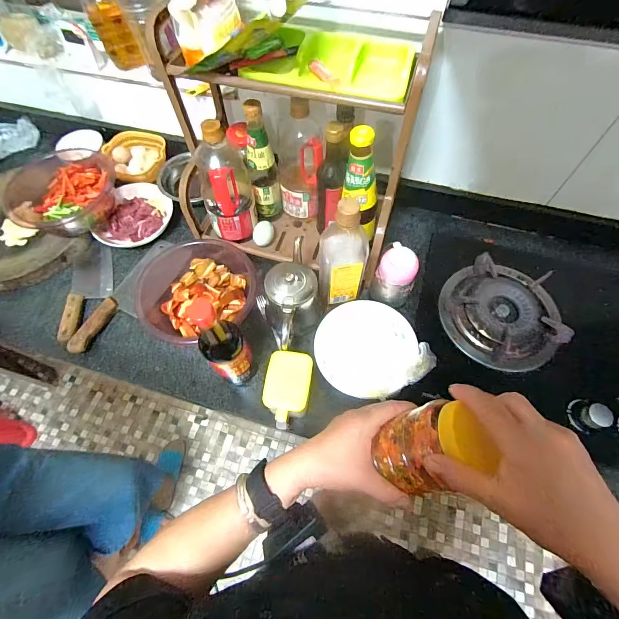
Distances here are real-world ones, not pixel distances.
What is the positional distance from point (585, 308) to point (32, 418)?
189.0 centimetres

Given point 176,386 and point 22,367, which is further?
point 22,367

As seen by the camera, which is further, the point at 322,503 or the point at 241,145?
the point at 322,503

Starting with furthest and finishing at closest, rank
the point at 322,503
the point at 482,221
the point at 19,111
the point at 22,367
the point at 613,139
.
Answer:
the point at 22,367, the point at 322,503, the point at 19,111, the point at 482,221, the point at 613,139

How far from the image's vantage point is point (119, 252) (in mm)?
749

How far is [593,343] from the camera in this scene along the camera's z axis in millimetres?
707

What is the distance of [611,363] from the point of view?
682 mm

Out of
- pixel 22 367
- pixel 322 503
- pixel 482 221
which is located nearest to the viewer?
pixel 482 221

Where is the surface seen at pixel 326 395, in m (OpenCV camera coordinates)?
(0.032, 0.158, 0.620)

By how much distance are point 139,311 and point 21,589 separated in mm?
554

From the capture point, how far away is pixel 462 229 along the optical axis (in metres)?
0.77

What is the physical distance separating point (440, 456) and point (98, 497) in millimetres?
849

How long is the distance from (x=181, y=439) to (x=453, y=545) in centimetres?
104.8

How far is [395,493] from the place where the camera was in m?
0.34

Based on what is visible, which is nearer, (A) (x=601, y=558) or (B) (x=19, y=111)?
(A) (x=601, y=558)

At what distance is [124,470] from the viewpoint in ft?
2.84

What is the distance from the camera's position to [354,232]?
51.0 centimetres

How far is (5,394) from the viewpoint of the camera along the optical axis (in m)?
1.42

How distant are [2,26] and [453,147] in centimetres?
103.9

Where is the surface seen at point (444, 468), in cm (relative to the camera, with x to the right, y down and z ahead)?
(11.1, 13.1, 27.8)

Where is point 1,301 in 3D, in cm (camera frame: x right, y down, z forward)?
(-68.0, -1.7, 74.5)

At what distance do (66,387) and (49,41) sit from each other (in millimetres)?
1234

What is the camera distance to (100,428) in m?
1.35
